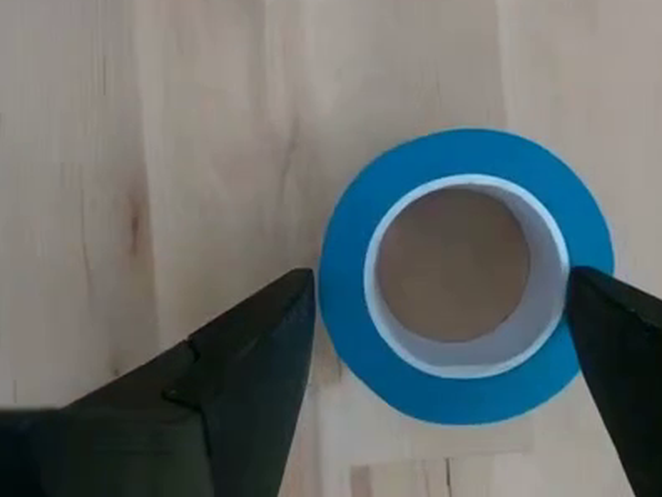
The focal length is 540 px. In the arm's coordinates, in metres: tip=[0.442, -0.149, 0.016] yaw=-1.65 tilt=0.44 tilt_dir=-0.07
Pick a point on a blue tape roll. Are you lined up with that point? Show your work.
Blue tape roll: at (500, 154)
Spot straight below the gripper: (443, 280)
Error right in the image ≈ 0.010 m
Error up in the image ≈ 0.027 m
Image right, in the arm's axes = (cos(yaw), sin(yaw)) = (cos(-1.65), sin(-1.65)) = (-0.079, -0.997)
Image up, in the arm's axes = (-sin(yaw), cos(yaw)) = (0.997, -0.079)
Move = error right × image right + error up × image up = 0.010 × (-0.079, -0.997) + 0.027 × (0.997, -0.079) = (0.026, -0.012) m
Goal = tip + move = (0.442, -0.149) + (0.026, -0.012) = (0.468, -0.161) m
Length of the move = √(0.026² + (-0.012)²) = 0.029 m
Lined up (within 0.02 m)? 0.029 ≥ 0.02, so no
